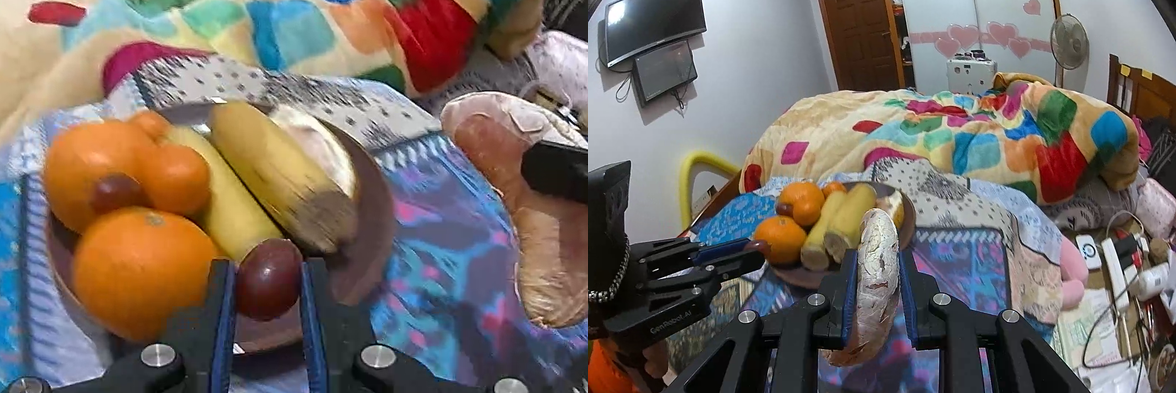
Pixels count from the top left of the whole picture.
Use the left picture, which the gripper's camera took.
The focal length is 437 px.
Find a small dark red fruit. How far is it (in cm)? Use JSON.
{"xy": [268, 288], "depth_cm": 11.4}
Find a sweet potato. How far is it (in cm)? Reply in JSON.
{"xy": [545, 230], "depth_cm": 13.6}
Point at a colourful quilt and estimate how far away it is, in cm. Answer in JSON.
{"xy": [240, 10], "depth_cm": 55.3}
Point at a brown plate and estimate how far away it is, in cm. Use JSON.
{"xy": [371, 230], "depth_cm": 22.7}
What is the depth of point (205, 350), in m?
0.083
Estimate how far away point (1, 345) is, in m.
0.174
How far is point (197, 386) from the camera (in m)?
0.074
